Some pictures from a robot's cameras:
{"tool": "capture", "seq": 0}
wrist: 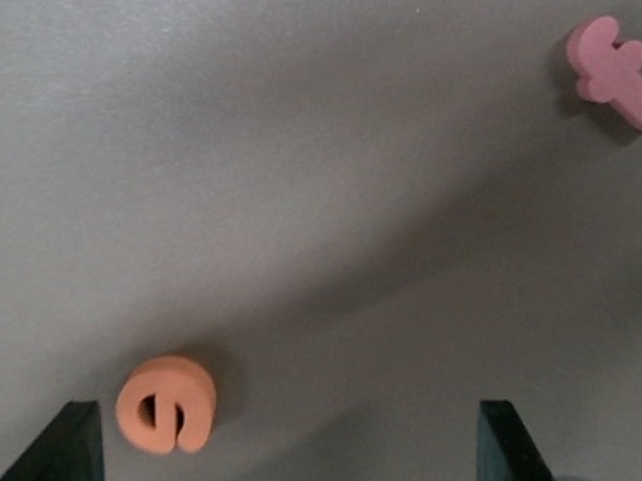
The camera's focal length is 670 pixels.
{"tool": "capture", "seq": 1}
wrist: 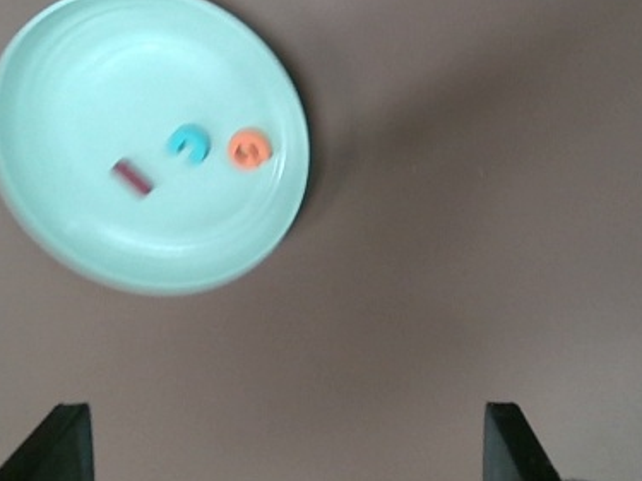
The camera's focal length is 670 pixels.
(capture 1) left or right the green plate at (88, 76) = left
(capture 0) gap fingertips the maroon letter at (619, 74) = 11.7 cm
